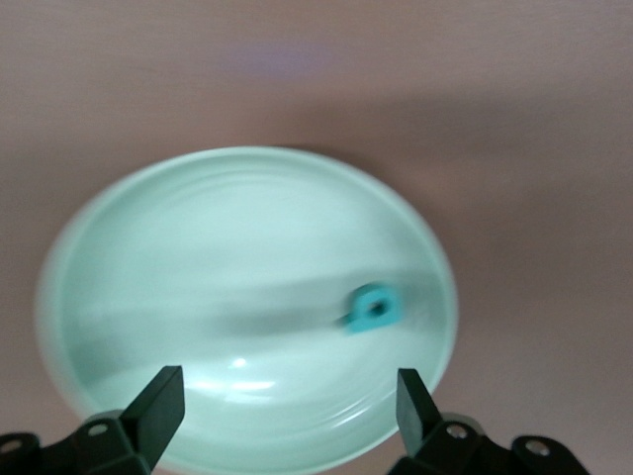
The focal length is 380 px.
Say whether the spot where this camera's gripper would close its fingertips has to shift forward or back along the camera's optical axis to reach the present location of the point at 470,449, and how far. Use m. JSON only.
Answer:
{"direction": "back", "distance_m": 0.065}

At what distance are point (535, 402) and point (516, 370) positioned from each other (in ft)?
0.111

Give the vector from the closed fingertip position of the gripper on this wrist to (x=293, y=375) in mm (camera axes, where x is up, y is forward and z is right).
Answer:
(-21, 63, -4)

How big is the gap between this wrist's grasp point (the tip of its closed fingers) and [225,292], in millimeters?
64

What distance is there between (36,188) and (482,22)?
0.710ft

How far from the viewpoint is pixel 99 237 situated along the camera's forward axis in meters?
0.172

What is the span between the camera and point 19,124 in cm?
16.8

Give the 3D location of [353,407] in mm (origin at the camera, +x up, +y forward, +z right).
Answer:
(-102, 232, 21)

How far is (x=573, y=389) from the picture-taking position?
0.250 m

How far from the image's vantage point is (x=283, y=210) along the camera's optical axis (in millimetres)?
186

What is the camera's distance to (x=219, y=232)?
18.9 cm

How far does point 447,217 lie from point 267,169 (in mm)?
95

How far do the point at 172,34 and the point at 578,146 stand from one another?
194mm

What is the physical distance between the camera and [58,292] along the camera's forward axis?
173 millimetres

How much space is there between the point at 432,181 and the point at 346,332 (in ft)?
0.303

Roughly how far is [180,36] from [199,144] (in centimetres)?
4.5

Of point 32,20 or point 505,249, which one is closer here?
point 32,20

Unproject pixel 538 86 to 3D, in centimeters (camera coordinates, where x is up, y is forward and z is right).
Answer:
(7.0, 17.4, 10.1)

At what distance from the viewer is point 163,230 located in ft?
0.607

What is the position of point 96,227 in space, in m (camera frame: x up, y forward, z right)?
(0.005, 0.166, -0.097)

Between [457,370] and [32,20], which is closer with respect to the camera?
[32,20]

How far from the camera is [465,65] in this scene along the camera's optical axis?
0.169m

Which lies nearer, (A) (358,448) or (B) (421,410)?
(B) (421,410)

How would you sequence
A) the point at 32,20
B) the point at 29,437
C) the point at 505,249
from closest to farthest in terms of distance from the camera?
the point at 29,437 → the point at 32,20 → the point at 505,249

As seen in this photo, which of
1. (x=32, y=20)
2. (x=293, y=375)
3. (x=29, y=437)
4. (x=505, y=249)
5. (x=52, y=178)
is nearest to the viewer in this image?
(x=29, y=437)

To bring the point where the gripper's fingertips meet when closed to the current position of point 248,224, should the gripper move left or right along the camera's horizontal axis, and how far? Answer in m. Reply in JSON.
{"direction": "left", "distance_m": 0.024}

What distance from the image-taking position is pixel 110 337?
202mm
